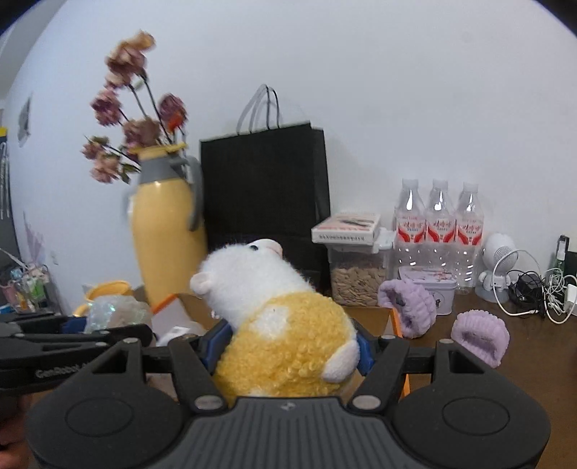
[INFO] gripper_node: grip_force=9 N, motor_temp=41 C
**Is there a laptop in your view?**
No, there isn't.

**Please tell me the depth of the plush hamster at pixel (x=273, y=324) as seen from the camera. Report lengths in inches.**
4.2 inches

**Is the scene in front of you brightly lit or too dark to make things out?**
It is lit well enough to make things out clearly.

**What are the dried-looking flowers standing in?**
A yellow vase

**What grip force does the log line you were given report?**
The log line reports a grip force of 9 N.

